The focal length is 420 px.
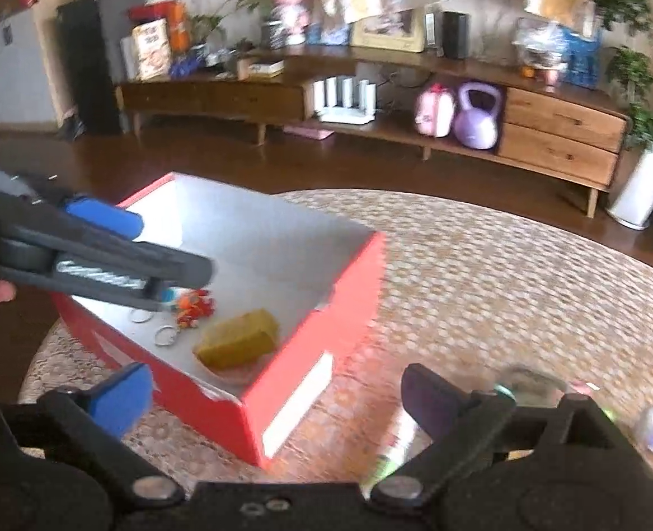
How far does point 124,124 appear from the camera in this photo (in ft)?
7.122

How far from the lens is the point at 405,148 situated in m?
1.959

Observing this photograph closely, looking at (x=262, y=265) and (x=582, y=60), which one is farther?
(x=582, y=60)

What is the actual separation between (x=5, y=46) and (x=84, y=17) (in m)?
1.103

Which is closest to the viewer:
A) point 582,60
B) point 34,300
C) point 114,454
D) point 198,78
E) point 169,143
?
point 114,454

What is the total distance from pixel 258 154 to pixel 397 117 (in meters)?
0.674

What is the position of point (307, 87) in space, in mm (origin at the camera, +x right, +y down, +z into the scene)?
(-70, -773, 1705)

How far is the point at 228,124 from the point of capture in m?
2.233

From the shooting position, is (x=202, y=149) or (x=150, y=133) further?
(x=150, y=133)

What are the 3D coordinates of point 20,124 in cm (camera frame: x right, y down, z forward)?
(-241.5, -115.8, 254.5)

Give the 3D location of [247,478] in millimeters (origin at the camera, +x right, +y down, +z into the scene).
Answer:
(-61, 172, 302)

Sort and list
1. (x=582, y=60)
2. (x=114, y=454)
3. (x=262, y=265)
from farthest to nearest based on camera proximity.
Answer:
(x=582, y=60), (x=262, y=265), (x=114, y=454)

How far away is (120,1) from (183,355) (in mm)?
2347

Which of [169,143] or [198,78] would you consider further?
[169,143]

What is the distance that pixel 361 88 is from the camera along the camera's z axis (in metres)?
1.759

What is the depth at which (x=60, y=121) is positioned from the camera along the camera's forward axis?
2359 mm

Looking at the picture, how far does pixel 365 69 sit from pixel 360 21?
23.6cm

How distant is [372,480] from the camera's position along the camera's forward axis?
30.1 cm

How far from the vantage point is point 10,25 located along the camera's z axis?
1.969 meters

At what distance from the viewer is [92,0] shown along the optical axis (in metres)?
1.678

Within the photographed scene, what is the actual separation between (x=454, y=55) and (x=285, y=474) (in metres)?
1.781

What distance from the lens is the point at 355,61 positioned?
5.231ft

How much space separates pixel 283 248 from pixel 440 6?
5.398 ft
